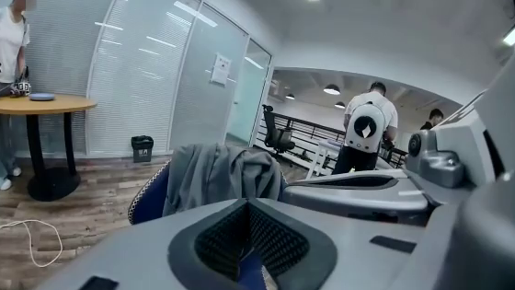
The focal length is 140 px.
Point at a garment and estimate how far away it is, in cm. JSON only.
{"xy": [217, 173], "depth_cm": 31.8}
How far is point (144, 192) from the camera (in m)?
0.271
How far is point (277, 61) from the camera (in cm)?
318.4
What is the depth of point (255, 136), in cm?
346.2
